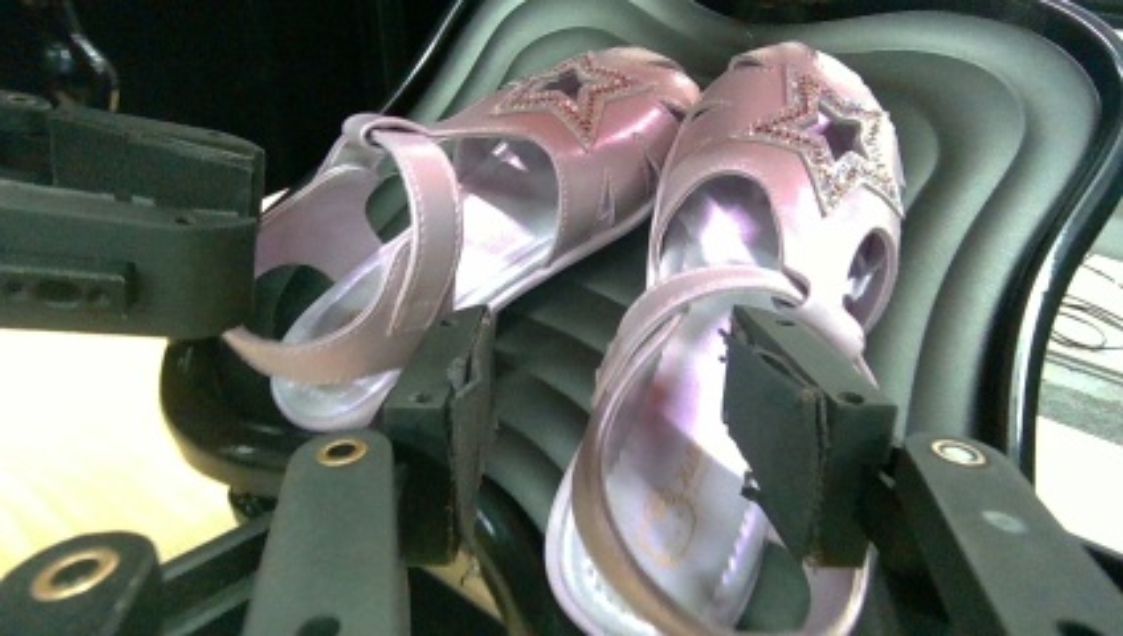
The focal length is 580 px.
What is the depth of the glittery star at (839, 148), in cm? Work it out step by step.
Actual size ≈ 3.8 cm
Edge pixels: (789, 107), (899, 198)
Size in the image = sqrt((899 - 789)^2 + (198 - 107)^2) = 143 px
Depth = focal length * actual size / size in the image = 580 * 3.8 / 143 = 15.4 cm
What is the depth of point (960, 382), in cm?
16.5
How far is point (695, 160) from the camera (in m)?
0.154
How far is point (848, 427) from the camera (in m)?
0.065
